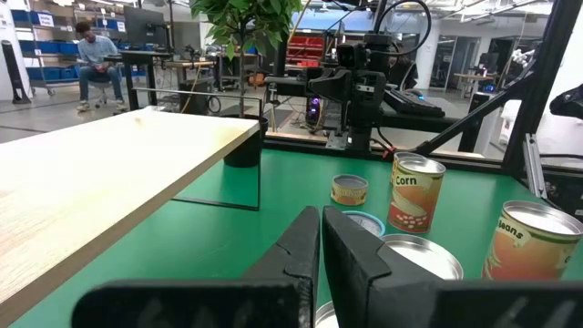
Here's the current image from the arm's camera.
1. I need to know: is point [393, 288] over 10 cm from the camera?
No
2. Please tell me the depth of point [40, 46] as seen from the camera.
About 434.8 cm
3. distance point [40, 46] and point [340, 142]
About 554.9 cm
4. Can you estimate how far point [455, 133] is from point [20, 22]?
About 583.8 cm
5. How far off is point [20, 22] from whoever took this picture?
About 416.8 cm
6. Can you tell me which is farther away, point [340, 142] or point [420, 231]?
Point [340, 142]
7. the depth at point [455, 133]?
About 73.4 cm
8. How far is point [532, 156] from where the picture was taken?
About 64.4 cm
